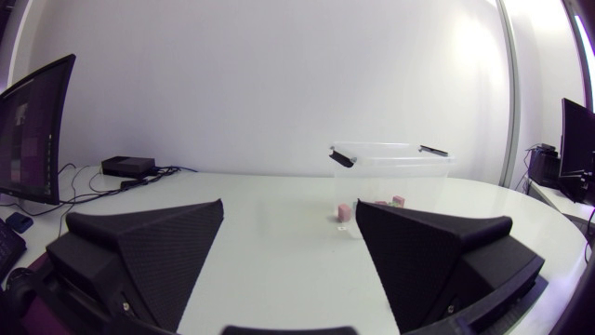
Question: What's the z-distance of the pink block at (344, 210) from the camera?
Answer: 44.3 cm

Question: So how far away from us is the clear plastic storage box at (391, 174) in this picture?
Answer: 35.8 cm

